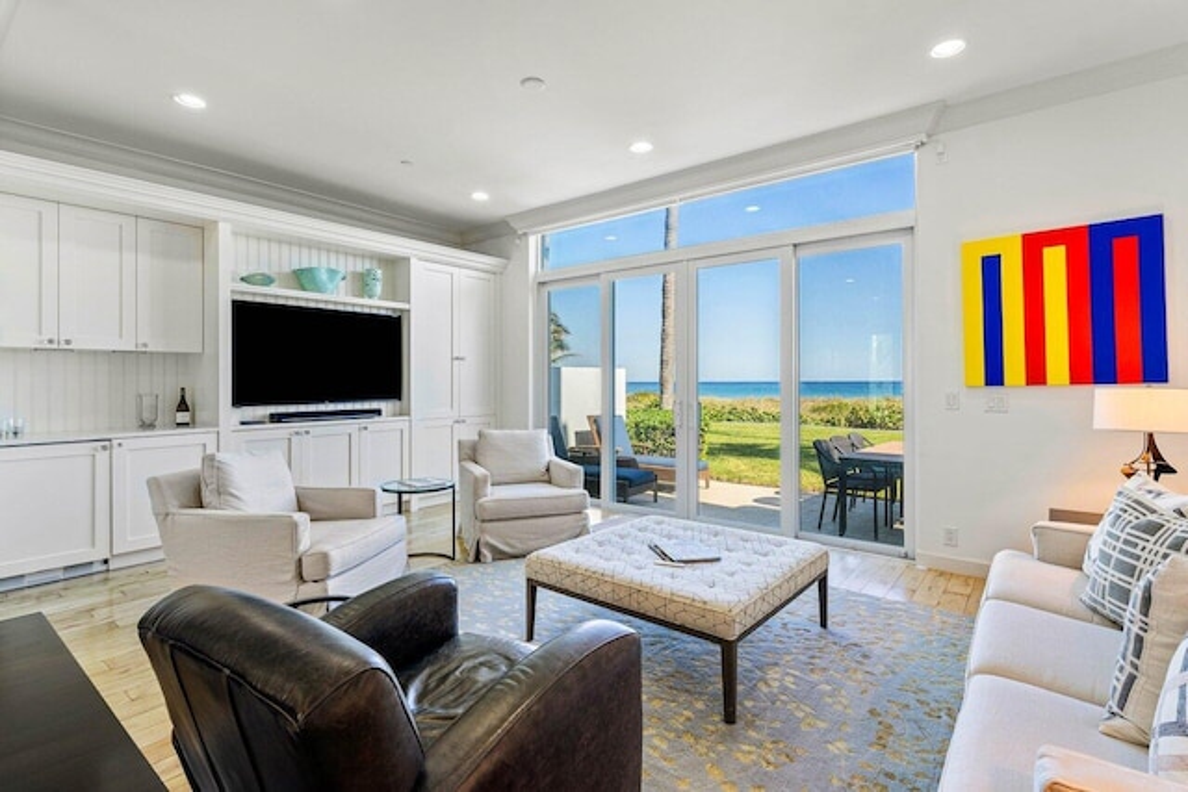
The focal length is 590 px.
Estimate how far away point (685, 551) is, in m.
2.656
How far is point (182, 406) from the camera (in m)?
4.223
